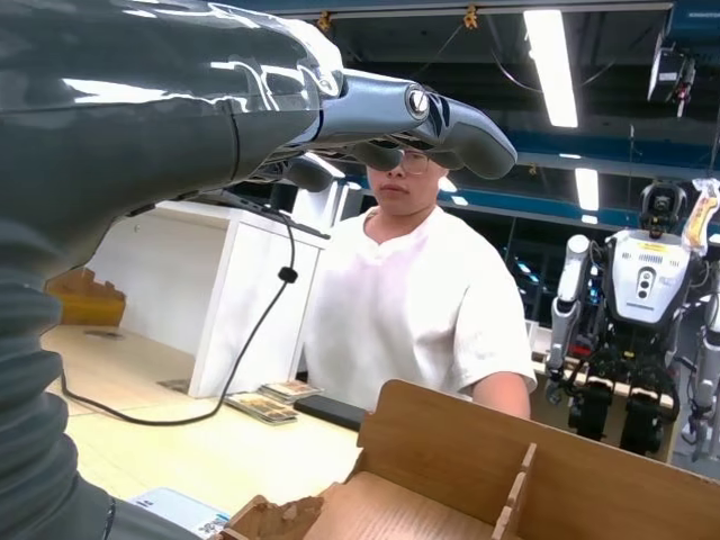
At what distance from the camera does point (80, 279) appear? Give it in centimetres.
Somewhere near 90.4 cm.
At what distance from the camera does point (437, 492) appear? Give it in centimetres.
Somewhere near 27.2 cm.
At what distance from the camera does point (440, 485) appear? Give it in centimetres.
Somewhere near 27.1 cm.
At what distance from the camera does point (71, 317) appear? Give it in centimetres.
Somewhere near 89.9 cm.
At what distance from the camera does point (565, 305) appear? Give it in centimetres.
Somewhere near 203.3 cm.
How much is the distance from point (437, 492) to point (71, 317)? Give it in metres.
My estimate is 0.845 m.
